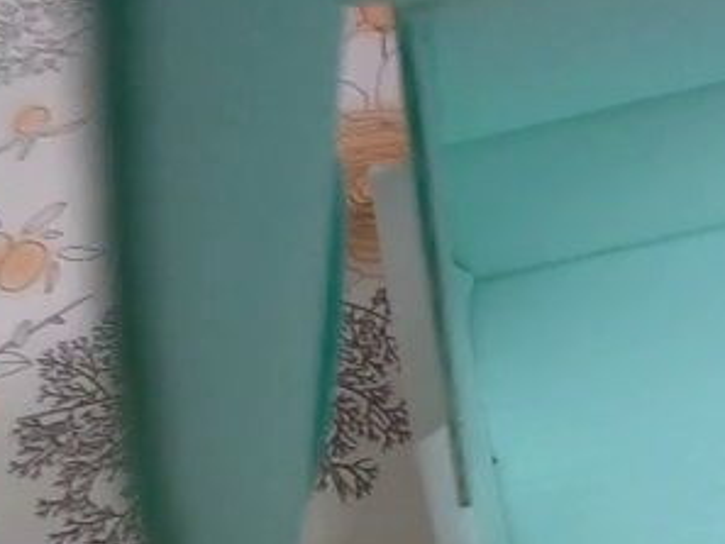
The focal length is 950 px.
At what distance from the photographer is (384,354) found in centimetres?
18.0

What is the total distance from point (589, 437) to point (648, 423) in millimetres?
10

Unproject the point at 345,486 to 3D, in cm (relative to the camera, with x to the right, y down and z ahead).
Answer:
(-0.3, 3.8, 16.8)

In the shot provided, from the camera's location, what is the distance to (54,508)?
0.582 ft

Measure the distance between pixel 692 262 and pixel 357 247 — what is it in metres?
0.066

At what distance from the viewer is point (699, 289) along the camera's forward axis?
17.2cm

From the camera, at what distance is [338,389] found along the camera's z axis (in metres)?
0.179

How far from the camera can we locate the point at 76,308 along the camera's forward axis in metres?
0.201

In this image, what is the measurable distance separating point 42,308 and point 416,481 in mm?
89

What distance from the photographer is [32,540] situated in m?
0.175

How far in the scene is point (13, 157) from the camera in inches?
8.95

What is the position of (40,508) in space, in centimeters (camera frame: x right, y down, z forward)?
(-6.0, 4.4, 17.8)

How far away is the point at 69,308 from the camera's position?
0.201m

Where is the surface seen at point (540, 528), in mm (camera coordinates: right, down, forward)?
(30, 43, 157)

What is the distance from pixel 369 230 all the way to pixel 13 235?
0.266ft

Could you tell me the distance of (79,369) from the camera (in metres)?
0.193

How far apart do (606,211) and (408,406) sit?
51 millimetres

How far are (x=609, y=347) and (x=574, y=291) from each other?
0.043 feet
